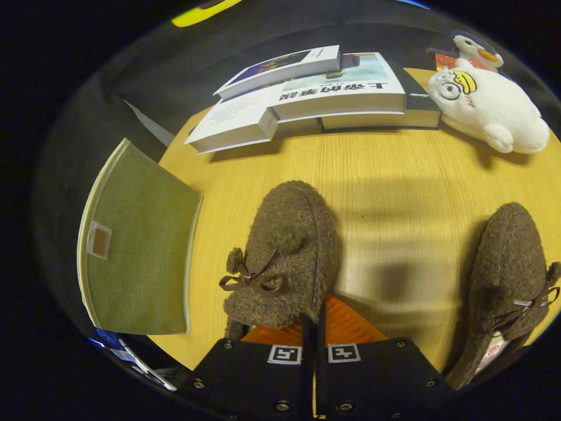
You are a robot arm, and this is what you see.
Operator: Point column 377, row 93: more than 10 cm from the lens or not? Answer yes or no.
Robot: yes
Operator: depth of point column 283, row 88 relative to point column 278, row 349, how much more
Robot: about 17.2 cm
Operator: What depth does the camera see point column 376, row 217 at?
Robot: about 17.6 cm
